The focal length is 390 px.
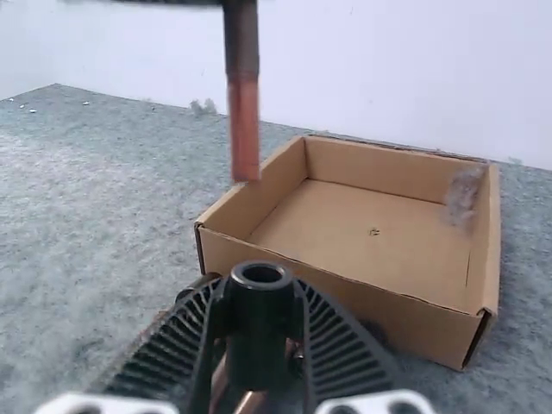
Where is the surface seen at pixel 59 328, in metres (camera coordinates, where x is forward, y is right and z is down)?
(0.209, -0.121, 0.065)

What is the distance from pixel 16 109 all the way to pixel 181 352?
0.586 metres

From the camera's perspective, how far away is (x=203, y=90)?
50.6cm

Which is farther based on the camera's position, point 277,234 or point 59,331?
point 277,234

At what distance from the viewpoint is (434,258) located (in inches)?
10.00

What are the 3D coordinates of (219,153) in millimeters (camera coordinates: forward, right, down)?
(404, -68, -56)

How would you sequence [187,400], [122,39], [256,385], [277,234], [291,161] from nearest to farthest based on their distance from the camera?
[187,400], [256,385], [277,234], [291,161], [122,39]

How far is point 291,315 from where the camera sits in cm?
11.4

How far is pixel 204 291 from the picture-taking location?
109 mm

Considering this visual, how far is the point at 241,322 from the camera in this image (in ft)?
0.369

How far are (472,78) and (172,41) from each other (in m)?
0.352

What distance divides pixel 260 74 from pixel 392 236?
0.899 ft

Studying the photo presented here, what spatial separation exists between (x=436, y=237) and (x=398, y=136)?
0.174 m

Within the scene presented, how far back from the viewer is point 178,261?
0.256m

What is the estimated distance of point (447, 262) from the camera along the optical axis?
250 millimetres

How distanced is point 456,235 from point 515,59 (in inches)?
7.11

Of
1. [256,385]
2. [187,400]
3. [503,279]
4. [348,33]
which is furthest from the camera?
[348,33]

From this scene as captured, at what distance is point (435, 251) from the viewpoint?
0.850 ft

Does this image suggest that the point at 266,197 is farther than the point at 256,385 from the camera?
Yes

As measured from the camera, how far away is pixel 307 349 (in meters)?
0.089

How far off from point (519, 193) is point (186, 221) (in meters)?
0.273

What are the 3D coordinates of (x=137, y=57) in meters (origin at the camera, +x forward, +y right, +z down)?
(0.530, -0.200, -0.204)

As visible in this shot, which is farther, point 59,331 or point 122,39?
point 122,39
